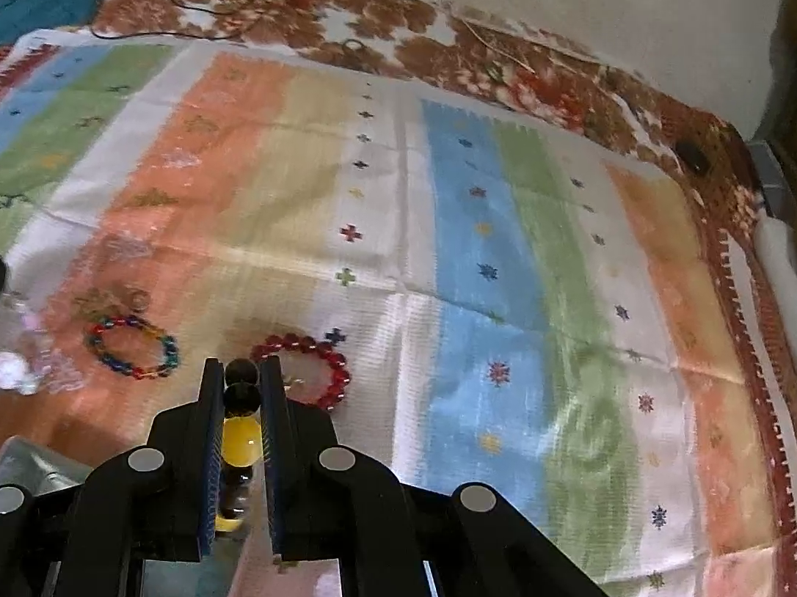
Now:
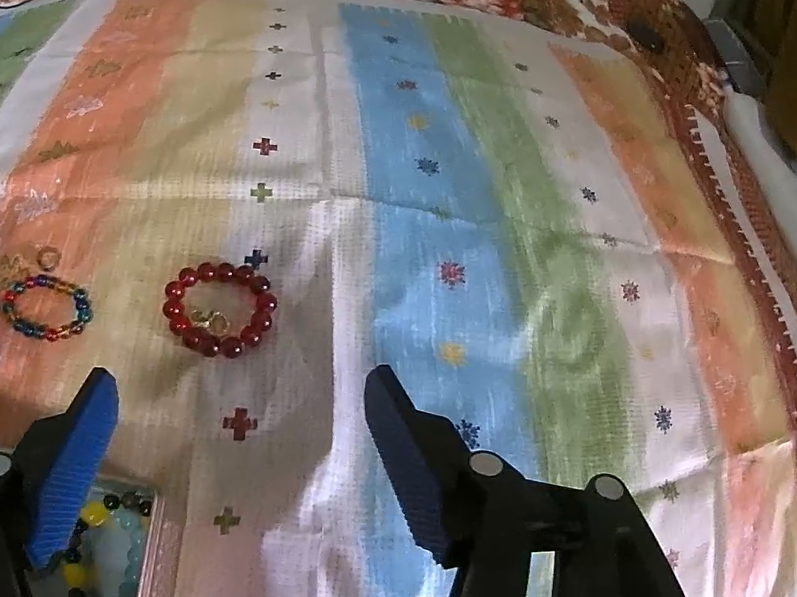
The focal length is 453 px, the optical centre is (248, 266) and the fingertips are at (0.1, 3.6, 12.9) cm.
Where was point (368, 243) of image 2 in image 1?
[432, 337]
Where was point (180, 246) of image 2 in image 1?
[268, 314]
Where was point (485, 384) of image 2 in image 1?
[513, 472]
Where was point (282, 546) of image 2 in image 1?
[334, 589]
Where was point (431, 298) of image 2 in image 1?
[479, 393]
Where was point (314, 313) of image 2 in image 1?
[381, 393]
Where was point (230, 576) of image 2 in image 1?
out of view
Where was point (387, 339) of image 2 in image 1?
[438, 424]
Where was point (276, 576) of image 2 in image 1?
out of view
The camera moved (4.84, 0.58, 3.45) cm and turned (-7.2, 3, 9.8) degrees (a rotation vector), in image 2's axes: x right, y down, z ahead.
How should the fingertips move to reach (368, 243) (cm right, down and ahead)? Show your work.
Match in image 1: (432, 337)
Lens distortion: too large to triangulate
Depth ~ 31.5 cm
Right of the camera ~ 8.5 cm
Down from the camera ~ -1.7 cm
Offset = (right, down, depth) - fingertips = (8.5, -1.7, 31.5) - (0.1, 3.6, 12.9) = (8.4, -5.3, 18.6) cm
Between the fingers? no
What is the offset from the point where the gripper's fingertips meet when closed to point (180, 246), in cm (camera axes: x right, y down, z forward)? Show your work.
Match in image 1: (268, 314)
Lens distortion: small
Corrected for the turn = (268, 314) rotated by (7.2, -3, -9.8) degrees = (247, 255)
Parallax in x = 247 - 180 = 67 px
Pixels from centre = 247 - 248 = -1 px
Depth = (focal length * move right - pixels from centre * move ahead) / parallax = (453 * 4.84 - (-1) * 3.45) / 67 = (2192.52 - (-3.45)) / 67 = 2195.97 / 67 = 32.8 cm
Right of the camera = (x - centre x) * depth / focal length = (180 - 248) * 32.8 / 453 = -4.9 cm
Down from the camera = (y - centre y) * depth / focal length = (246 - 266) * 32.8 / 453 = -1.4 cm
Offset = (right, down, depth) - fingertips = (-4.9, -1.4, 32.8) - (0.1, 3.6, 12.9) = (-5.0, -5.0, 19.9) cm
Between the fingers? no
